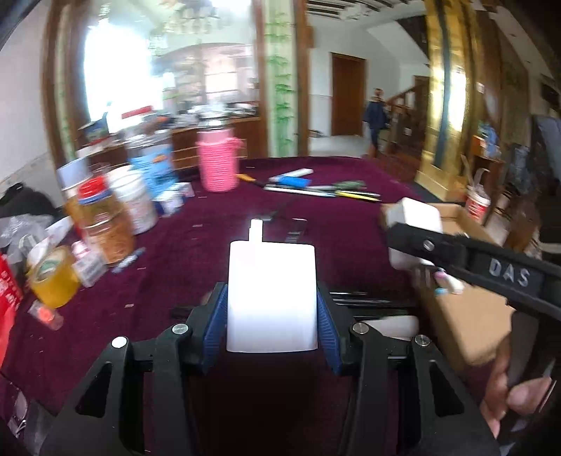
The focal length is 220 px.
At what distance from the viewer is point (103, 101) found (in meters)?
0.94

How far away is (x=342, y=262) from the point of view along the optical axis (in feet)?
0.96

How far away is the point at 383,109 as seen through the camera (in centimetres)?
244.0

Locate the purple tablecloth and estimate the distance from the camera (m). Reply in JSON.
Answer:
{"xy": [196, 253], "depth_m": 0.318}

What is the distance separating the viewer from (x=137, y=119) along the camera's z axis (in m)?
0.33

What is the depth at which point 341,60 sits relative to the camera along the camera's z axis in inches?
138.56

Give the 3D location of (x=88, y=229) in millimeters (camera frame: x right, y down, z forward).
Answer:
(-275, -1, 245)

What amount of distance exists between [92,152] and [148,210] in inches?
43.18

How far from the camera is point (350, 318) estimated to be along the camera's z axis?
0.274 feet

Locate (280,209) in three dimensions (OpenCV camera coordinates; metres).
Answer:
(0.022, -0.039, 0.409)

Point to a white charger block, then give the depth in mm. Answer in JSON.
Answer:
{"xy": [272, 298], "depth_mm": 100}

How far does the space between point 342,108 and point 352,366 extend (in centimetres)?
527.8

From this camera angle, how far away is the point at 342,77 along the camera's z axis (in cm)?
376.4

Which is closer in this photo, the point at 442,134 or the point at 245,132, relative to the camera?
the point at 245,132

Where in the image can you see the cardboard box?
[466, 323]

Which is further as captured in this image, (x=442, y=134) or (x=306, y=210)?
(x=442, y=134)

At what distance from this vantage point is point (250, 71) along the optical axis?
1056 millimetres

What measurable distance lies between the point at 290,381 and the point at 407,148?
11.919 ft

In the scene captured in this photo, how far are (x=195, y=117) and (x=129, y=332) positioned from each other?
1.13 meters

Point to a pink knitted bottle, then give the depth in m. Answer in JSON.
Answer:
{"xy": [217, 163], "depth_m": 0.448}

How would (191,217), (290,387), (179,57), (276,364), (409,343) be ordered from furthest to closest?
(179,57) > (191,217) > (276,364) > (290,387) > (409,343)
